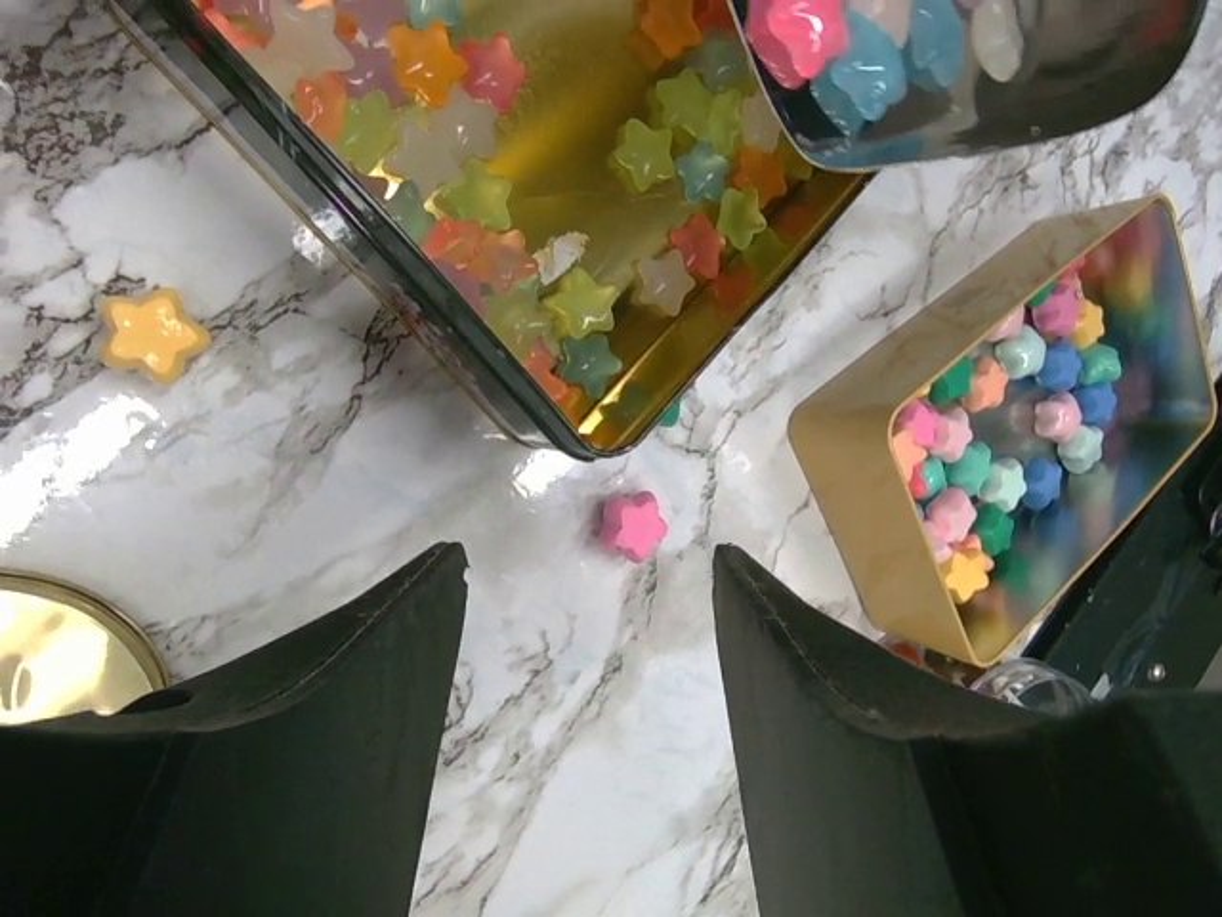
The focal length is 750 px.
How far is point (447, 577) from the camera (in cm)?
13.5
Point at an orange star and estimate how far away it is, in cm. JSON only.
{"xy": [155, 339], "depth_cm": 18.0}
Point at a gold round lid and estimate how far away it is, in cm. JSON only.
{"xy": [73, 658], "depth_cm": 18.1}
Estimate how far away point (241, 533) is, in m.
0.206
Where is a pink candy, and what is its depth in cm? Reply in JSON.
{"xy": [1058, 415], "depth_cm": 34.4}
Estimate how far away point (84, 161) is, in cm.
18.3
